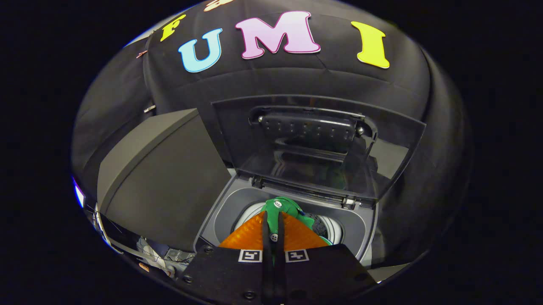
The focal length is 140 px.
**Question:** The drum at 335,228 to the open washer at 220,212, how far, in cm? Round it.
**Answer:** Around 27 cm.

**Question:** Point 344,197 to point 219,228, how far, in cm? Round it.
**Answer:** Around 29 cm.

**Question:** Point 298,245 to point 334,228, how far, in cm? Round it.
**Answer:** Around 25 cm.

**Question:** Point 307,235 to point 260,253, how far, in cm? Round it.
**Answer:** Around 4 cm.

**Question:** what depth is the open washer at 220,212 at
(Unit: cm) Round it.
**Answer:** Depth: 28 cm.

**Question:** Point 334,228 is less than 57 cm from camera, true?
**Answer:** yes

